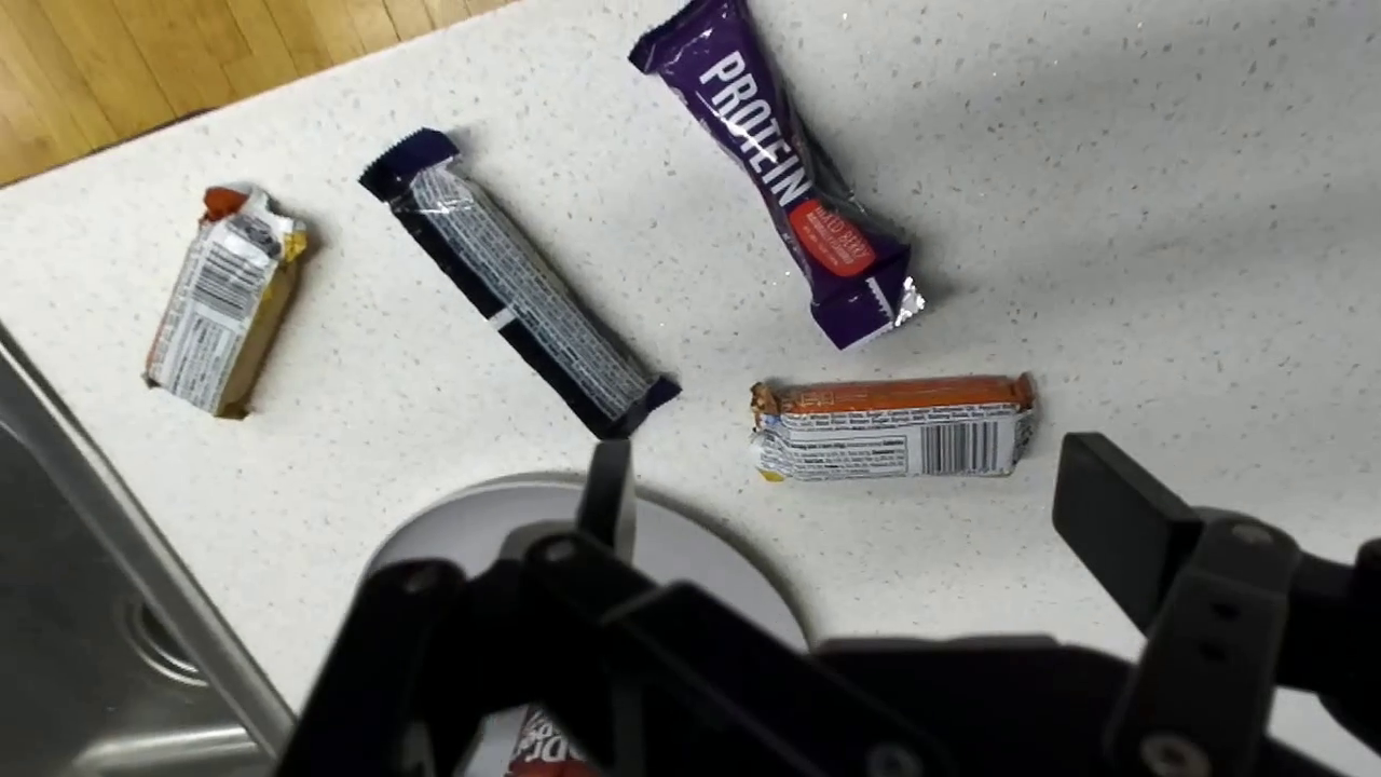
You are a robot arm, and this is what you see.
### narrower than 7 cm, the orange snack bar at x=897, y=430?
yep

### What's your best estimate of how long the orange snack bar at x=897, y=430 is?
12.2 cm

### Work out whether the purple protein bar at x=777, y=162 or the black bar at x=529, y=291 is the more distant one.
the black bar

